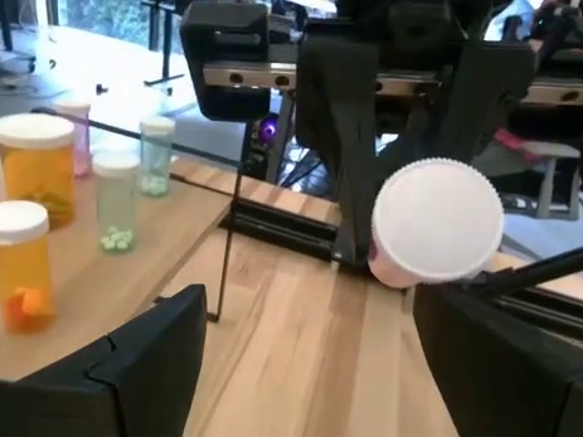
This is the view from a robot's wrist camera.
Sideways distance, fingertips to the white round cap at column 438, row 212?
Right by 0.03 m.

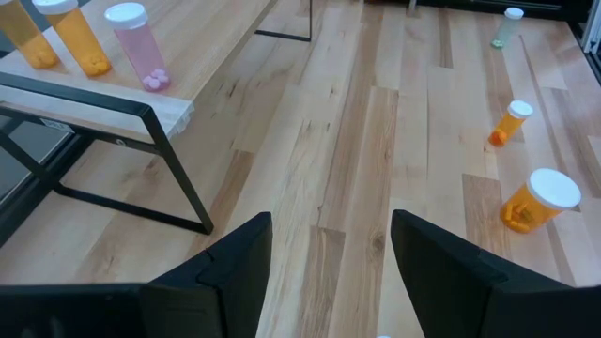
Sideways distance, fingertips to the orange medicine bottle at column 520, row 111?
Right by 0.25 m.

